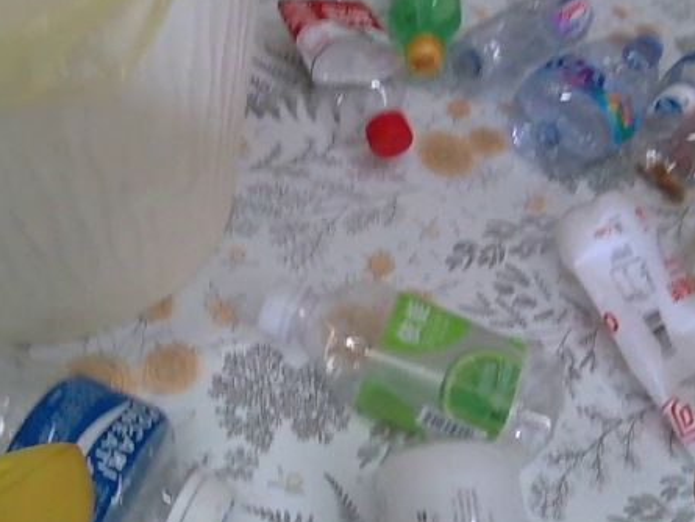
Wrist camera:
measured depth of the surface at 72,318: 32.0 centimeters.
the surface at 480,372 or the surface at 305,214 farther away: The surface at 305,214.
the surface at 402,138 → the surface at 72,318 length: 23.5 centimeters.
the surface at 281,468 depth (from camera): 31.7 centimeters.
the surface at 324,518 depth (from camera): 30.6 centimeters.
